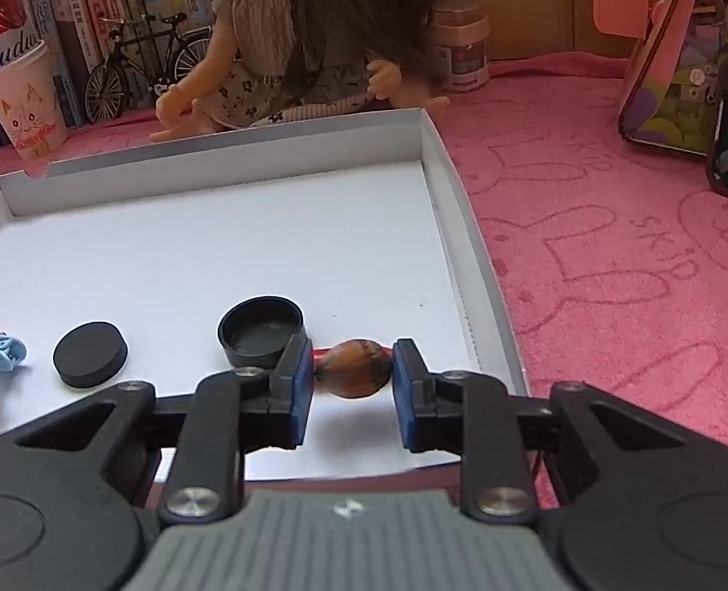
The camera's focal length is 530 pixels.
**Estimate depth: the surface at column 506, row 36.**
about 40.9 centimeters

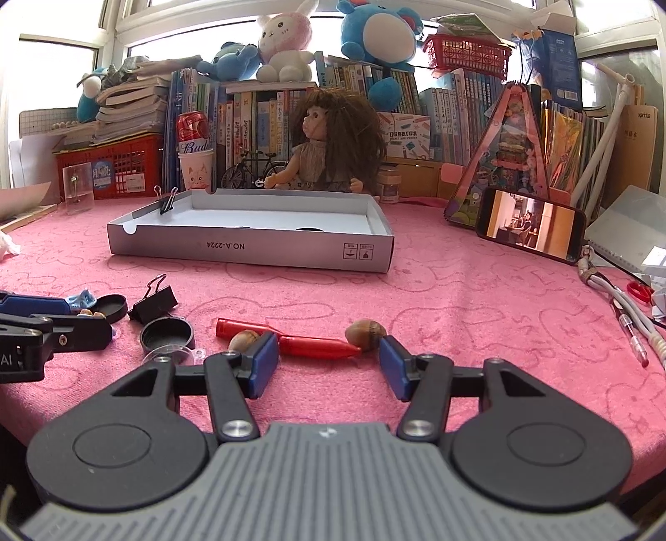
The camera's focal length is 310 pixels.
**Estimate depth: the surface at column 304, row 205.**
about 48.3 centimeters

